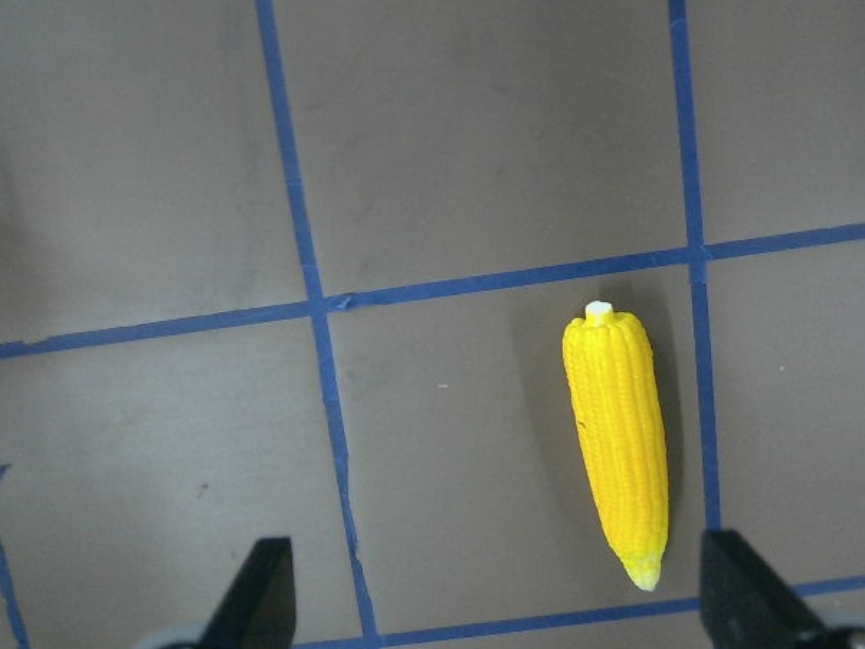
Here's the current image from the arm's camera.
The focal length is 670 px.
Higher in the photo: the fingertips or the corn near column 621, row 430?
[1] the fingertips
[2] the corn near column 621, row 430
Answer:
2
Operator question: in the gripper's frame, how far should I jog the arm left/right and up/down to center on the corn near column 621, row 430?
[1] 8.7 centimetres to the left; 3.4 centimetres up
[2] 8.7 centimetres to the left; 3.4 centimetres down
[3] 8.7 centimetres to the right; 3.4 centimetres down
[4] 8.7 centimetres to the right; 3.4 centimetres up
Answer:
3
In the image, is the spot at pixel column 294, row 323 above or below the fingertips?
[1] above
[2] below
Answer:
1
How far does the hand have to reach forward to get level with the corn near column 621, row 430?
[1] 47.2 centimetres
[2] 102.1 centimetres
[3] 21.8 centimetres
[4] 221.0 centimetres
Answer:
3
